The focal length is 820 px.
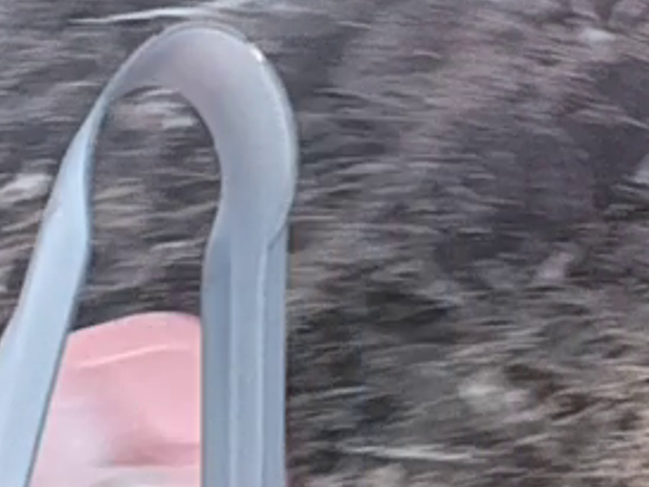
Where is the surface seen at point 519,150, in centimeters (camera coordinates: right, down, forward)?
(5.4, -2.6, 22.1)

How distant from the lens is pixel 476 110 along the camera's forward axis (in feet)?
0.746

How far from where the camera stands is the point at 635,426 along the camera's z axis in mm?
195

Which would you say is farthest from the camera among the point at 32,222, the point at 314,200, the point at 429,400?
the point at 32,222

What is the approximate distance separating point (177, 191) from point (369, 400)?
0.286ft

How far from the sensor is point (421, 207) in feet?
0.738

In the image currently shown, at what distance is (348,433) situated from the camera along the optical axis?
215 millimetres

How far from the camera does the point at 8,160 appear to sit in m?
0.269

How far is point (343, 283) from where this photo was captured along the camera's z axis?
0.226 meters

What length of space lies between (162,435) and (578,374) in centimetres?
11.5

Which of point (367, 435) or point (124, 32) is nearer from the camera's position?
point (367, 435)

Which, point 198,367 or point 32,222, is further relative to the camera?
point 32,222

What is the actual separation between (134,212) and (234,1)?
0.251 ft

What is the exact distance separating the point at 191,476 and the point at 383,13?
14.8 centimetres

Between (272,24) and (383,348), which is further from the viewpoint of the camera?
(272,24)

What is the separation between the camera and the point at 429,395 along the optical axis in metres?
0.212

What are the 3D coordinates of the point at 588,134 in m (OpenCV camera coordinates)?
(0.073, -0.031, 0.217)

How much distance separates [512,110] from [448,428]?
90mm

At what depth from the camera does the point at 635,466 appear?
193 millimetres

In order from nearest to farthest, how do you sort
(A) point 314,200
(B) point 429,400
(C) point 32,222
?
(B) point 429,400 → (A) point 314,200 → (C) point 32,222

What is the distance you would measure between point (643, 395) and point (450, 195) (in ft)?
0.246

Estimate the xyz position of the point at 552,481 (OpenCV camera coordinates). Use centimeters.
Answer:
(5.9, 6.0, 19.8)

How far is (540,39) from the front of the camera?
22.7 cm
